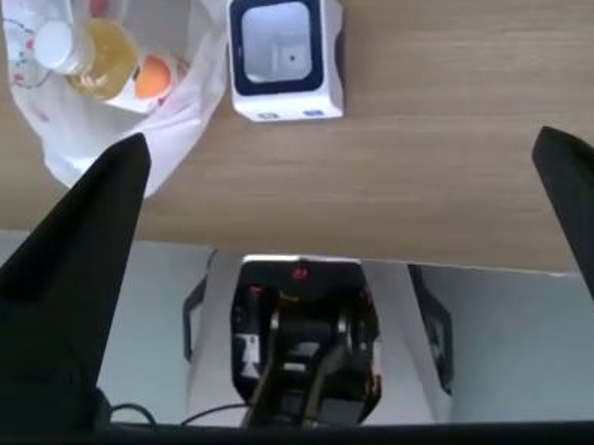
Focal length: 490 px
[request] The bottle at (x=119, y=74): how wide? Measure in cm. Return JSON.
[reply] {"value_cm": 6.2}
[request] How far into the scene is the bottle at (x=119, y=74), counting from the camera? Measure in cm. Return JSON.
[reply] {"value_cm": 40.9}
